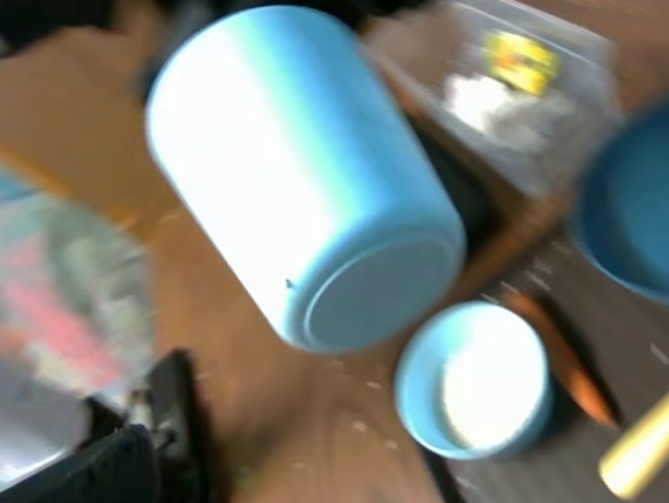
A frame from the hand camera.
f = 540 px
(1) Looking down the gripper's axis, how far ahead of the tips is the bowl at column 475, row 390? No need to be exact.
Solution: Around 29 cm to go.
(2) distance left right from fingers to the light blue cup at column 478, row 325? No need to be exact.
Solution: Estimate: 5 cm right.
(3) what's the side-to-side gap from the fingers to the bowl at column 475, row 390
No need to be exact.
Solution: Close to 5 cm right.
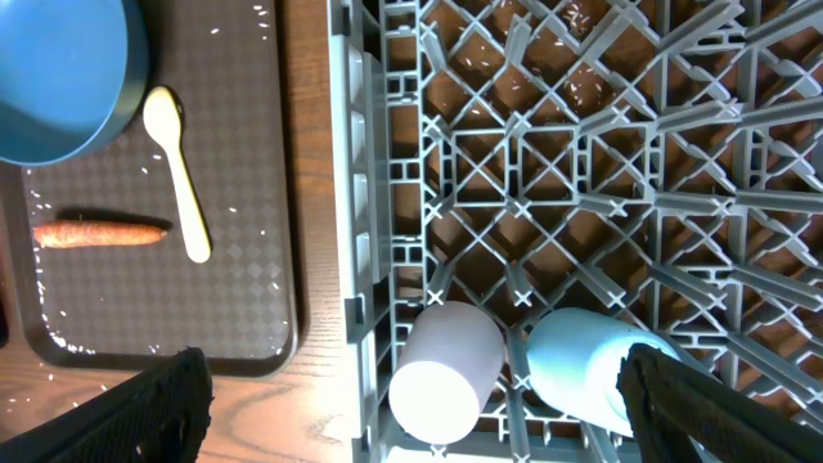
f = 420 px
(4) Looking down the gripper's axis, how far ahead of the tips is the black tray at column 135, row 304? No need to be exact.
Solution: Around 26 cm to go.
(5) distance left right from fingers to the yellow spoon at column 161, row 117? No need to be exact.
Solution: Estimate: 22 cm left.
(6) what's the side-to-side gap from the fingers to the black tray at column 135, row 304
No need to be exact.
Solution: Close to 27 cm left.
